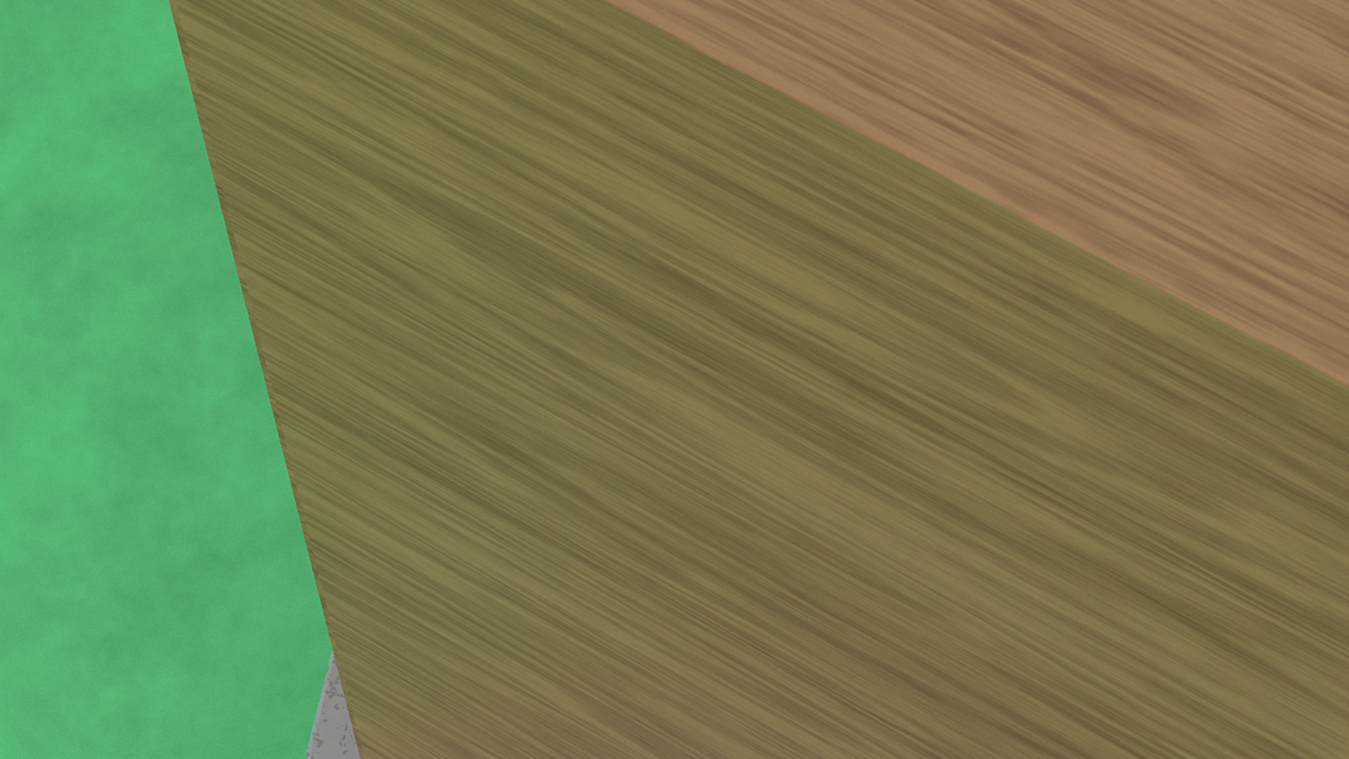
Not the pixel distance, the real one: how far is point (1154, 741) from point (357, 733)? 17.6 in.
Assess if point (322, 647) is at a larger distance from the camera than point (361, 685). Yes.
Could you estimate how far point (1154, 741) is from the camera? 28.2 in.
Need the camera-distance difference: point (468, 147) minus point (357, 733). -17.1 in.
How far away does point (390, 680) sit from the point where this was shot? 39.9 in.
